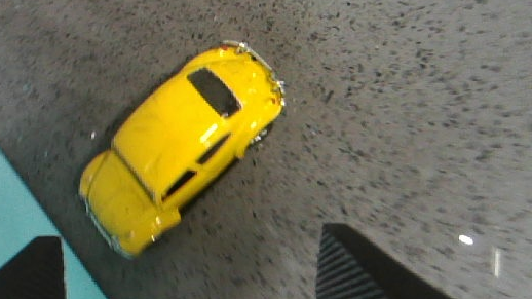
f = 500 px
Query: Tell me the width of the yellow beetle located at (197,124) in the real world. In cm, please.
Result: ~5 centimetres
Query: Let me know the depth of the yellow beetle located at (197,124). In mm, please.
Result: ~209 millimetres
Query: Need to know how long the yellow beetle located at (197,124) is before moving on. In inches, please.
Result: ~4 inches
